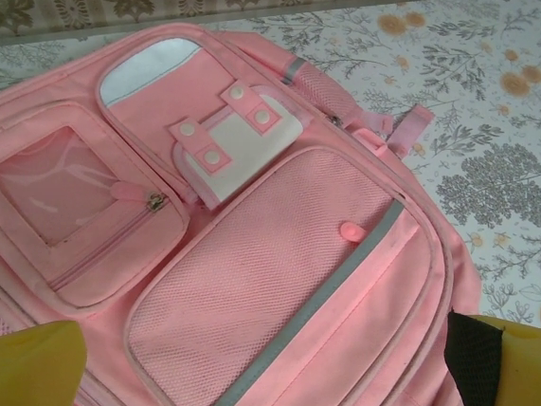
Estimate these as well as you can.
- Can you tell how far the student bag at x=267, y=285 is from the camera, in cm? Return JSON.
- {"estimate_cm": 27.3}
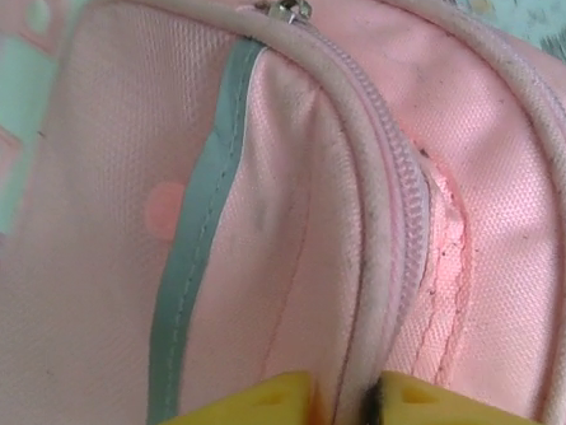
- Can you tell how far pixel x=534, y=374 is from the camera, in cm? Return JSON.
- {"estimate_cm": 9.7}
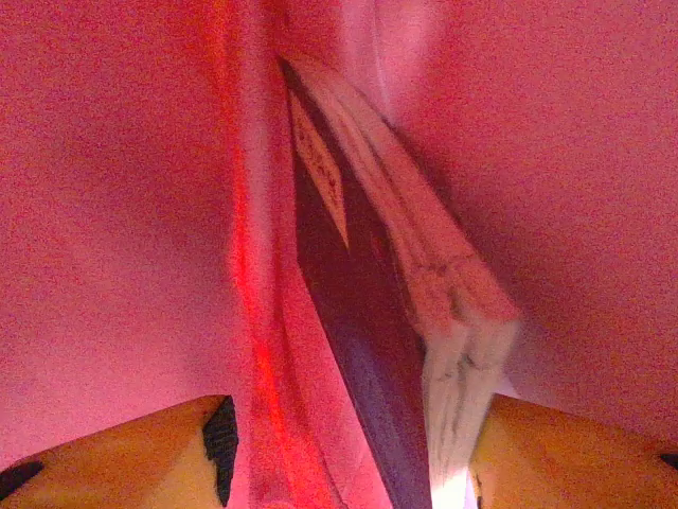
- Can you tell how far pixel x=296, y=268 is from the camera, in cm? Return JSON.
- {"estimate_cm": 12.4}
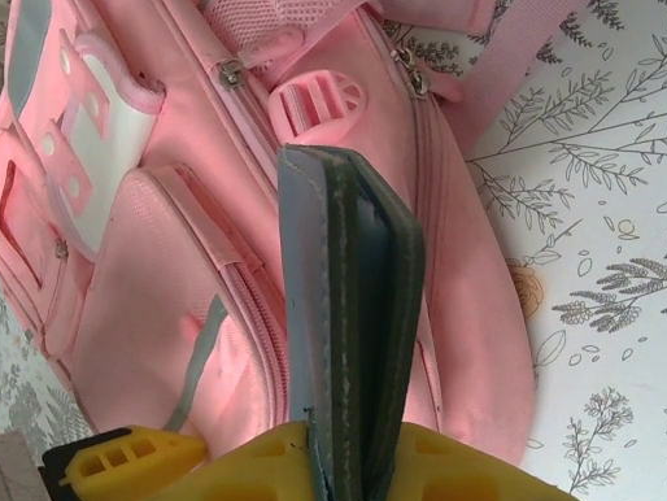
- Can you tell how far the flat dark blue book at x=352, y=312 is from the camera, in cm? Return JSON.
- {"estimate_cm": 6.4}
